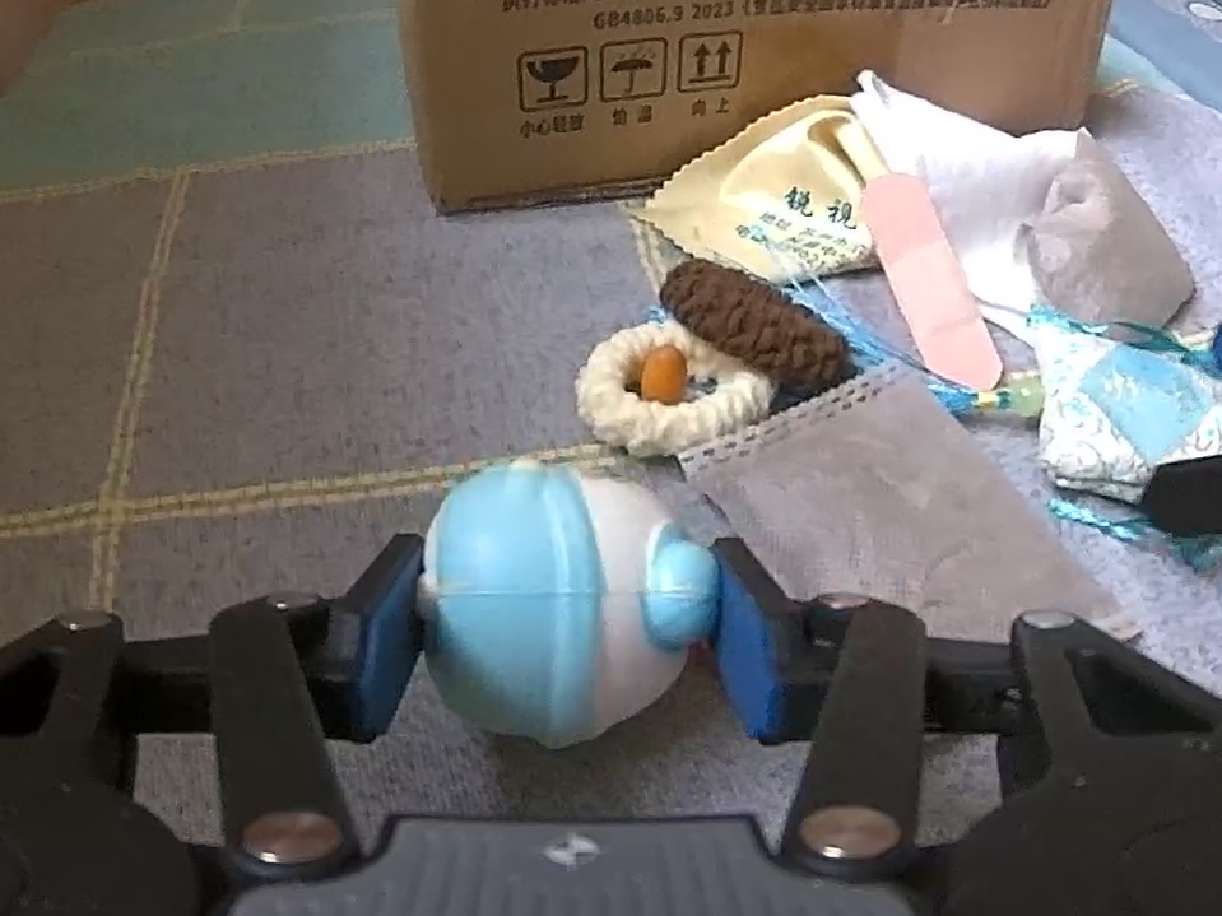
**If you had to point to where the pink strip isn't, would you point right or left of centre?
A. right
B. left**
B.

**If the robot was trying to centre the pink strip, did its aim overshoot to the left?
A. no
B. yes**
B.

